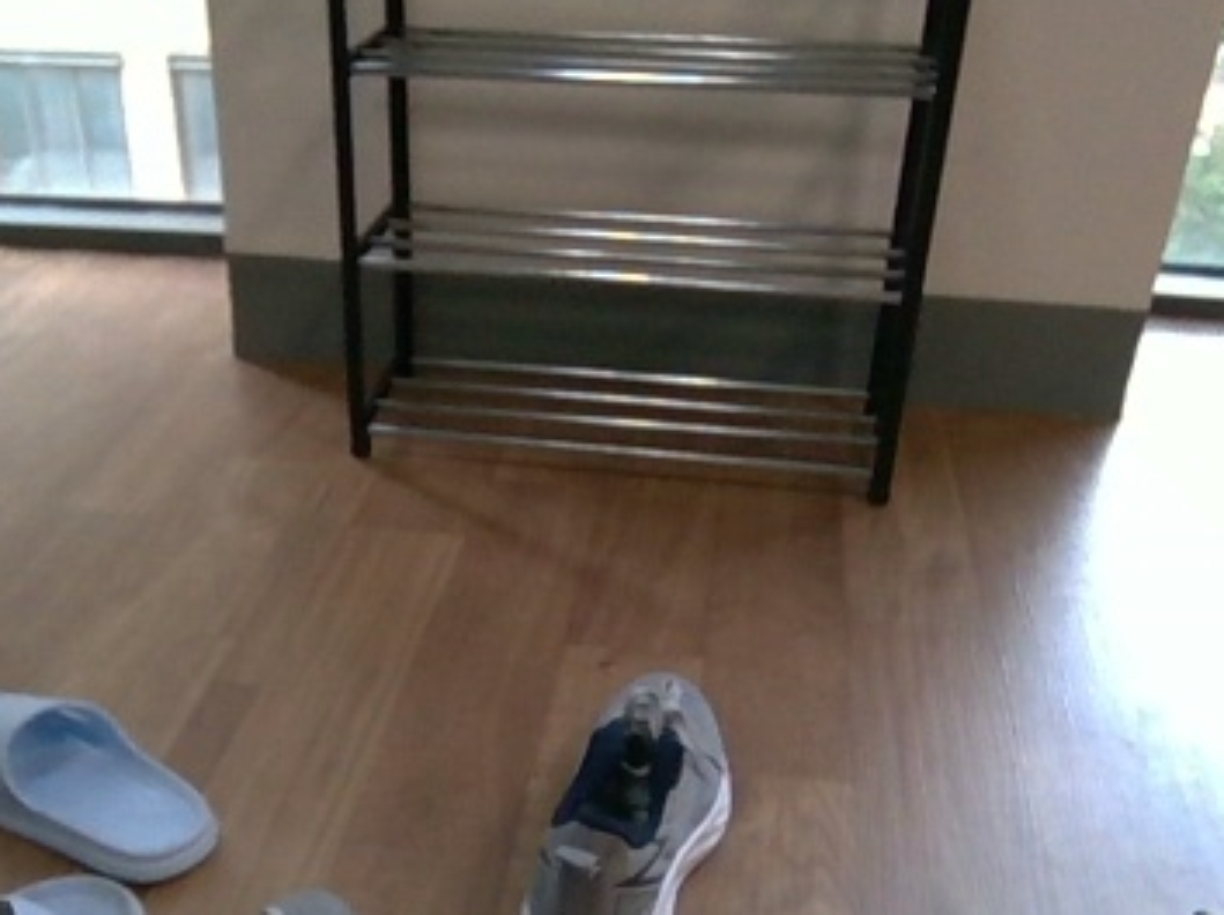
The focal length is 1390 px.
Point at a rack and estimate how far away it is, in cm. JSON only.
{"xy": [795, 251], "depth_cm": 132.4}
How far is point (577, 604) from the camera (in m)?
1.09
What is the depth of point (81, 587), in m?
1.11
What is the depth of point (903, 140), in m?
1.26
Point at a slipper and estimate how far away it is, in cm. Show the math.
Location: (46, 771)
Edge pixels: (36, 839), (97, 707)
Apparent size = √((97 - 36)² + (839 - 707)²) = 145 px
True size ≈ 9.0 cm
Distance from the camera = focal length · true size / apparent size = 1390 · 9.0 / 145 = 86.3 cm
